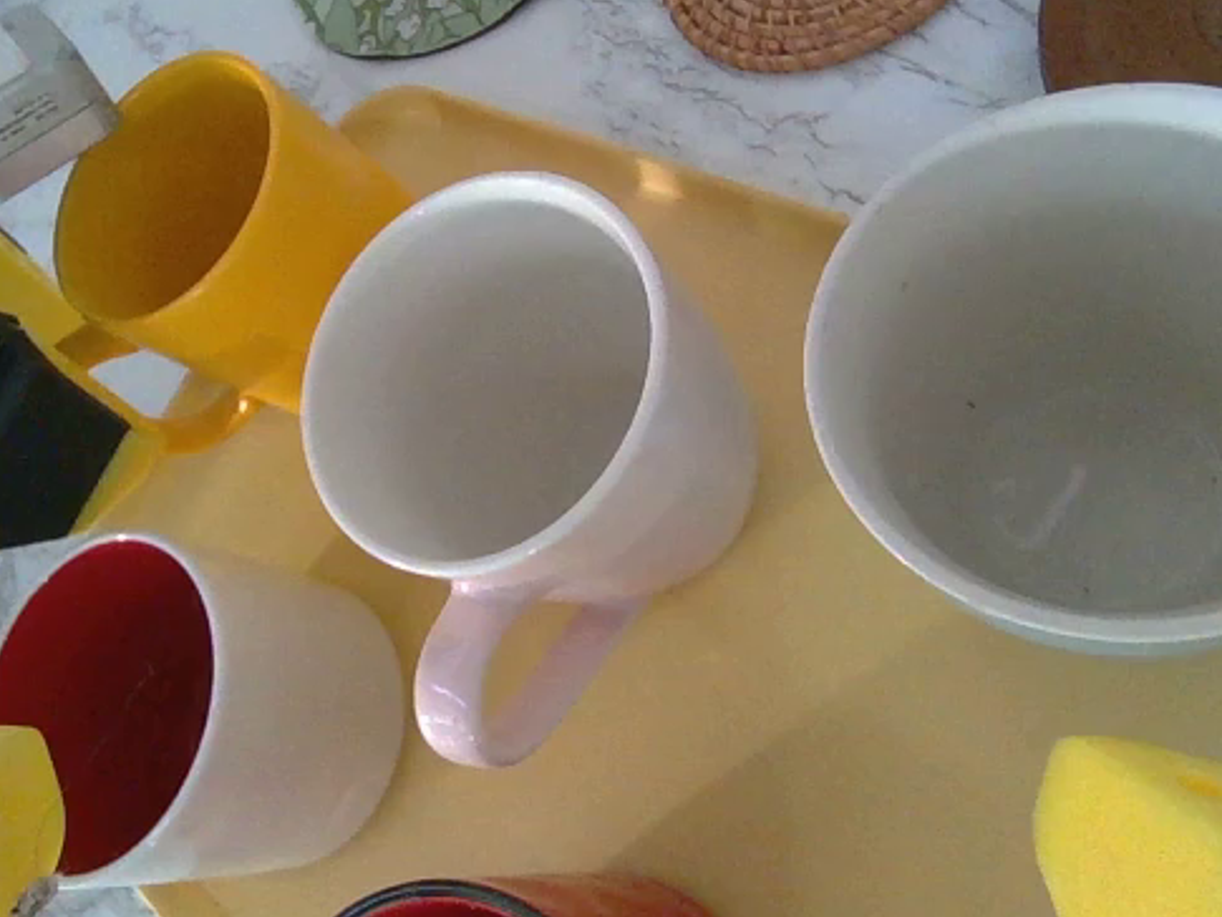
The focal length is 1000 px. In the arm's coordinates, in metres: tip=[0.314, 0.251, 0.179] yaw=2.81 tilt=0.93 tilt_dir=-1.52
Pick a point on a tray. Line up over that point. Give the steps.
Tray: pixel (807, 744)
Going straight down, the gripper lands at: (863, 810)
Error right in the image ≈ -0.011 m
Error up in the image ≈ 0.014 m
Image right, in the arm's axes = (cos(yaw), sin(yaw)) = (cos(2.81), sin(2.81)) = (-0.946, 0.326)
Image up, in the arm's axes = (-sin(yaw), cos(yaw)) = (-0.326, -0.946)
Move = error right × image right + error up × image up = -0.011 × (-0.946, 0.326) + 0.014 × (-0.326, -0.946) = (0.006, -0.017) m
New position = tip + move = (0.314, 0.251) + (0.006, -0.017) = (0.320, 0.234) m
Distance to move = √(0.006² + (-0.017)²) = 0.018 m
Lined up before moving (within 0.02 m)? 0.018 < 0.02, so yes
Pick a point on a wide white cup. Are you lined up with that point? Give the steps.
Wide white cup: pixel (1077, 343)
Going straight down, the gripper lands at: (863, 810)
Error right in the image ≈ 0.061 m
Error up in the image ≈ 0.091 m
Image right, in the arm's axes = (cos(yaw), sin(yaw)) = (cos(2.81), sin(2.81)) = (-0.946, 0.326)
Image up, in the arm's axes = (-sin(yaw), cos(yaw)) = (-0.326, -0.946)
Move = error right × image right + error up × image up = 0.061 × (-0.946, 0.326) + 0.091 × (-0.326, -0.946) = (-0.087, -0.066) m
New position = tip + move = (0.314, 0.251) + (-0.087, -0.066) = (0.227, 0.185) m
Distance to move = √((-0.087)² + (-0.066)²) = 0.109 m
Lined up (within 0.02 m)? 0.109 ≥ 0.02, so no
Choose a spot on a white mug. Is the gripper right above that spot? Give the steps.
White mug: pixel (527, 429)
Going straight down, the gripper lands at: (863, 810)
Error right in the image ≈ -0.069 m
Error up in the image ≈ 0.093 m
Image right, in the arm's axes = (cos(yaw), sin(yaw)) = (cos(2.81), sin(2.81)) = (-0.946, 0.326)
Image up, in the arm's axes = (-sin(yaw), cos(yaw)) = (-0.326, -0.946)
Move = error right × image right + error up × image up = -0.069 × (-0.946, 0.326) + 0.093 × (-0.326, -0.946) = (0.035, -0.110) m
New position = tip + move = (0.314, 0.251) + (0.035, -0.110) = (0.349, 0.141) m
Distance to move = √(0.035² + (-0.110)²) = 0.115 m
Lined up (within 0.02 m)? 0.115 ≥ 0.02, so no
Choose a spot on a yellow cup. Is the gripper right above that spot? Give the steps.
Yellow cup: pixel (215, 222)
Going straight down, the gripper lands at: (863, 810)
Error right in the image ≈ -0.162 m
Error up in the image ≈ 0.166 m
Image right, in the arm's axes = (cos(yaw), sin(yaw)) = (cos(2.81), sin(2.81)) = (-0.946, 0.326)
Image up, in the arm's axes = (-sin(yaw), cos(yaw)) = (-0.326, -0.946)
Move = error right × image right + error up × image up = -0.162 × (-0.946, 0.326) + 0.166 × (-0.326, -0.946) = (0.099, -0.210) m
New position = tip + move = (0.314, 0.251) + (0.099, -0.210) = (0.413, 0.041) m
Distance to move = √(0.099² + (-0.210)²) = 0.232 m
Lined up (within 0.02 m)? 0.232 ≥ 0.02, so no
